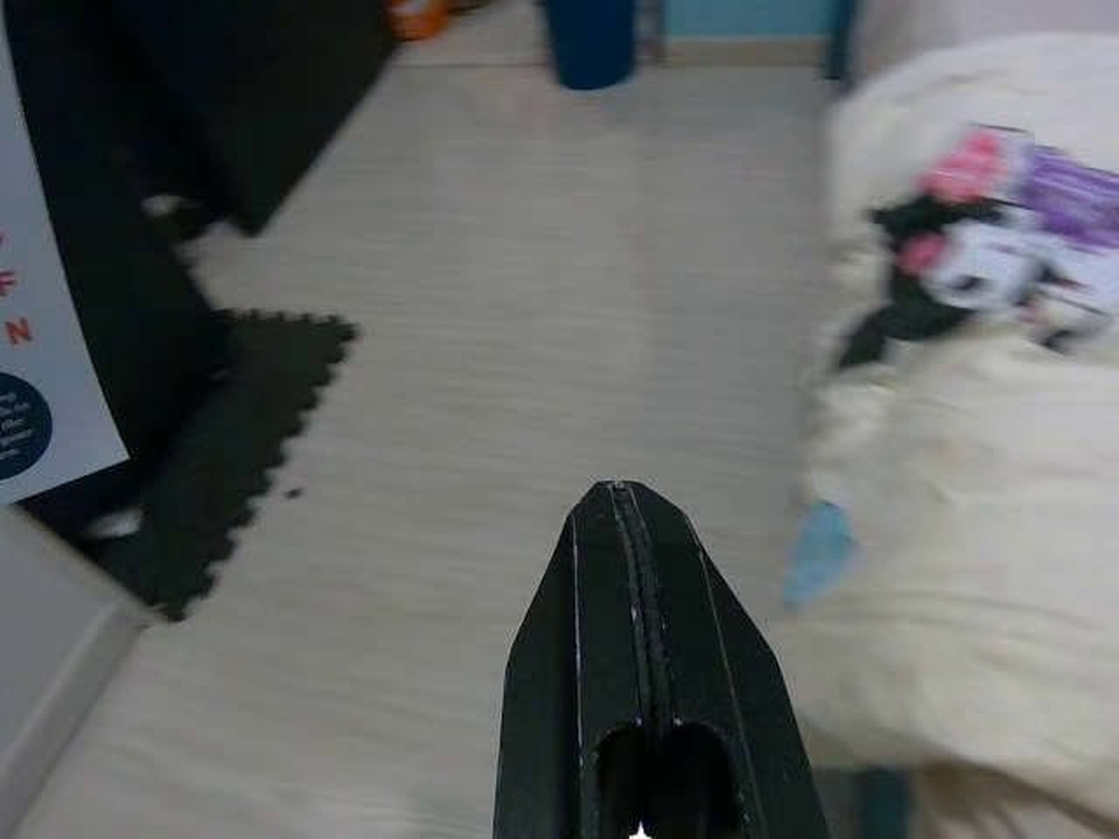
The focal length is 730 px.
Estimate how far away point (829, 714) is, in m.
0.405
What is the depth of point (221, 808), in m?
0.788
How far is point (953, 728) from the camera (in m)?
0.341
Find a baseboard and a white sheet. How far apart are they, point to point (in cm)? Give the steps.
Baseboard: at (88, 672), depth ≈ 88.2 cm
White sheet: at (966, 645), depth ≈ 35.6 cm
Difference across the image ≈ 79.5 cm
Depth difference = 88.2 − 35.6 = 52.6 cm
Distance = √(difference across the image² + depth difference²) = √(79.5² + 52.6²) = 95.3 cm
